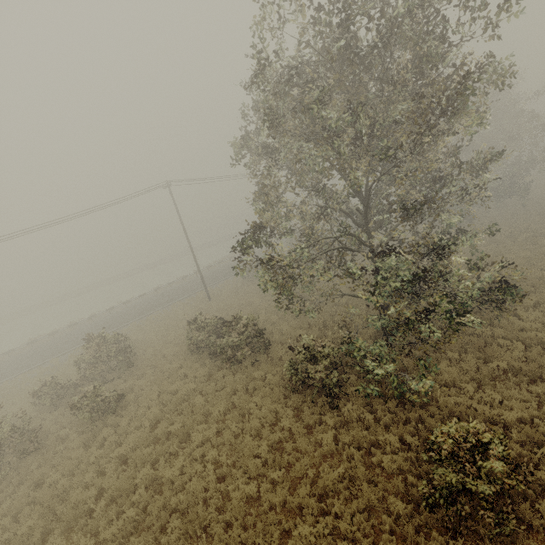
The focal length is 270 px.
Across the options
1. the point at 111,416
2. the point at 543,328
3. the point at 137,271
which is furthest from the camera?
the point at 137,271

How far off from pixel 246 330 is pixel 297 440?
683 cm

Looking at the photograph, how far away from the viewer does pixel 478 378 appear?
10.6 m

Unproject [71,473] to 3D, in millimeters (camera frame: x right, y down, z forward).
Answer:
(-8765, 8765, 11859)

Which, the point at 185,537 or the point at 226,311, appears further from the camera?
the point at 226,311

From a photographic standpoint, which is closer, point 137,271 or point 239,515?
point 239,515

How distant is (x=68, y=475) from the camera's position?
11.7m

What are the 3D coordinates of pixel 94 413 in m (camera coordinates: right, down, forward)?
(-9.48, 7.53, 14.55)

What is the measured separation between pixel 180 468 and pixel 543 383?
13.4 meters

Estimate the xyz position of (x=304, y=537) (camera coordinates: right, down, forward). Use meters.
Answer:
(0.85, 7.08, 7.27)

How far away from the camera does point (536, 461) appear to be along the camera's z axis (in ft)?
25.1

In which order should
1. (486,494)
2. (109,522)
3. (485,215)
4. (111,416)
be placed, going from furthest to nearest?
(485,215) → (111,416) → (109,522) → (486,494)

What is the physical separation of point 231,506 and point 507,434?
886 centimetres

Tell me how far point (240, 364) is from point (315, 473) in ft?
24.9

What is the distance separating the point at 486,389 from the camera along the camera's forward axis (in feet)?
31.4

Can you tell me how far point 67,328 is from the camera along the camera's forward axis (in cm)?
3156

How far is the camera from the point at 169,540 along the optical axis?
324 inches

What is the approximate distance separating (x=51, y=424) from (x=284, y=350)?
13.6 m

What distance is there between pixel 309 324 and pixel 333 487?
10.6 m

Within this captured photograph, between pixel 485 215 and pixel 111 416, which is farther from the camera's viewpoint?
pixel 485 215
